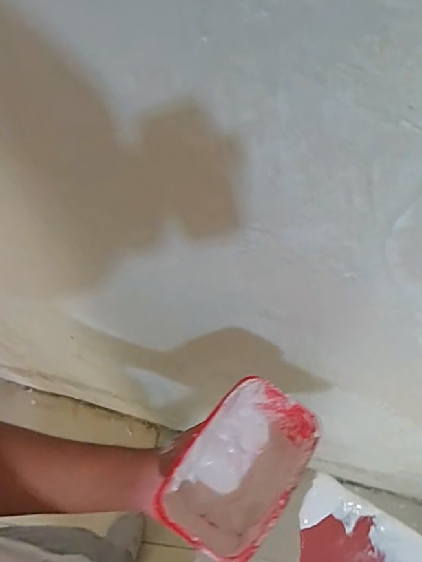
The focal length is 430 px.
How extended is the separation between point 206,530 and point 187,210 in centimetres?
33.3

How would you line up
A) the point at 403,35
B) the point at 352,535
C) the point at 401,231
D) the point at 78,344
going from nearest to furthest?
the point at 403,35 < the point at 352,535 < the point at 401,231 < the point at 78,344

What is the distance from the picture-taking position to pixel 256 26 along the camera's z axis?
275mm

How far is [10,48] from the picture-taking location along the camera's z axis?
0.432 meters

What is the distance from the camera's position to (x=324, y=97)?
0.291 meters

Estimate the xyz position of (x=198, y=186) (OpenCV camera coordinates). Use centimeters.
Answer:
(-0.9, -8.9, 43.2)

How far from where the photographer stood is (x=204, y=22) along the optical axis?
0.292m

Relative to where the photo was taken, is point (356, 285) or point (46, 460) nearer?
point (46, 460)

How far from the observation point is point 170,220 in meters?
0.521

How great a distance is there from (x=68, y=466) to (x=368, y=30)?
423 mm

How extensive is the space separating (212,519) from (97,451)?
135 millimetres

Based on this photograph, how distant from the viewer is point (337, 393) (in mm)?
721

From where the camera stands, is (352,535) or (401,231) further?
(401,231)

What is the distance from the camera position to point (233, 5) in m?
0.270

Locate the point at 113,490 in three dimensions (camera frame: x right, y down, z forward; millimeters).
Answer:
(-94, 208, 427)

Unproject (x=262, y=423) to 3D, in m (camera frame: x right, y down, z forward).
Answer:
(0.059, 0.163, 0.479)

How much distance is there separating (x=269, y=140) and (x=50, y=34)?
22.9 cm

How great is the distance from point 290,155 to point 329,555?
0.308 meters

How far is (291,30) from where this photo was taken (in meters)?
0.268

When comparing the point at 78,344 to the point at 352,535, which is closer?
the point at 352,535

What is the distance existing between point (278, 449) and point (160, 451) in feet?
0.423

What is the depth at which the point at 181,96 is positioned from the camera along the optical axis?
0.335 meters

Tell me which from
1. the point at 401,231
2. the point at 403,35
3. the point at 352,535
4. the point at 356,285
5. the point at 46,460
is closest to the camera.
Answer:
the point at 403,35
